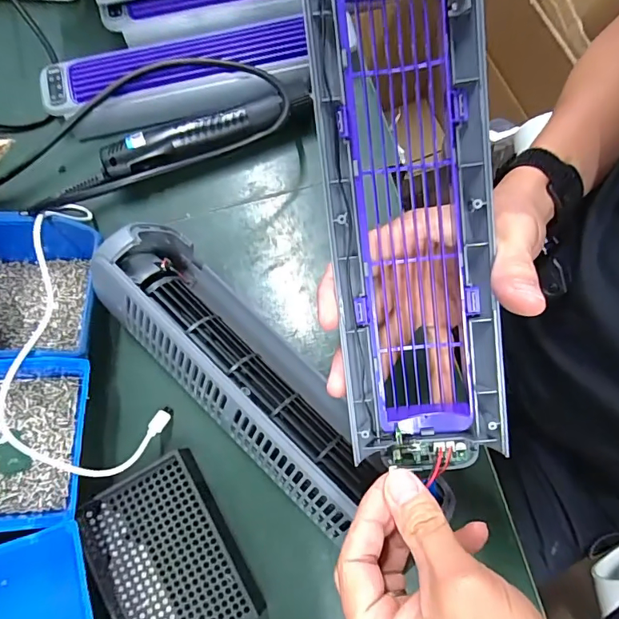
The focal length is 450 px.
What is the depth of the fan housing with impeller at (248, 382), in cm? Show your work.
Edge pixels: (107, 239), (363, 495)
Real span ≈ 27.2 cm
Apparent span = √((363 - 107)² + (495 - 239)²) = 362 px
Distance from the camera = focal length · real span / apparent span = 450 · 27.2 / 362 = 33.8 cm
